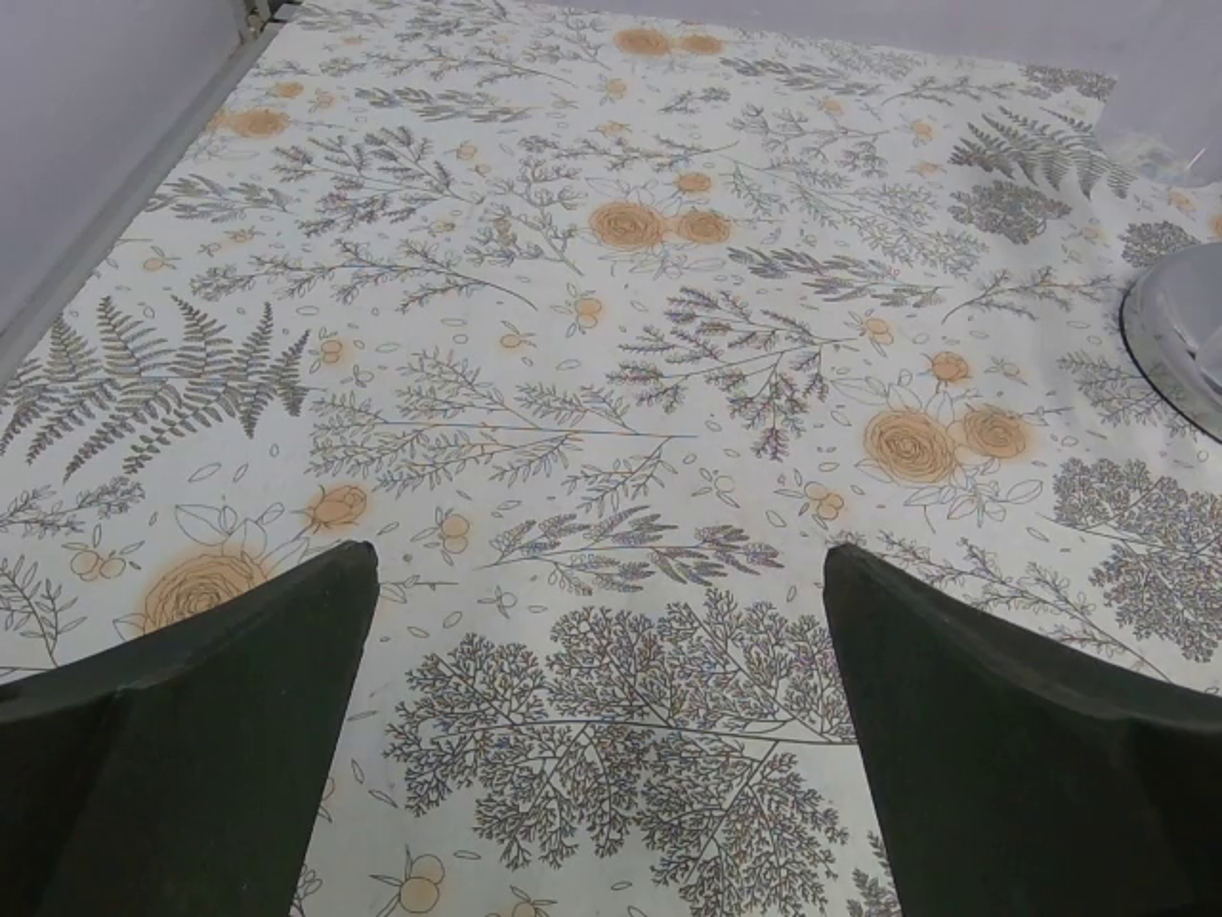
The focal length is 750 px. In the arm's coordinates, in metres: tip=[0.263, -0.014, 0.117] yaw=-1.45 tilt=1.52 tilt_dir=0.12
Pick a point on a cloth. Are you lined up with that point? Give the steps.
Cloth: at (596, 314)
Going straight down, the gripper lands at: (580, 732)
Error right in the picture ~ 0.002 m
Error up in the picture ~ 0.192 m
Picture right, in the arm's axes = (cos(yaw), sin(yaw)) = (cos(-1.45), sin(-1.45)) = (0.121, -0.993)
Picture up, in the arm's axes = (-sin(yaw), cos(yaw)) = (0.993, 0.121)
Move = error right * picture right + error up * picture up = 0.002 * (0.121, -0.993) + 0.192 * (0.993, 0.121) = (0.191, 0.021) m
Goal = tip + move = (0.263, -0.014) + (0.191, 0.021) = (0.454, 0.007) m
Length of the move = sqrt(0.191**2 + 0.021**2) = 0.192 m
Lined up (within 0.02 m)? 0.192 >= 0.02, so no
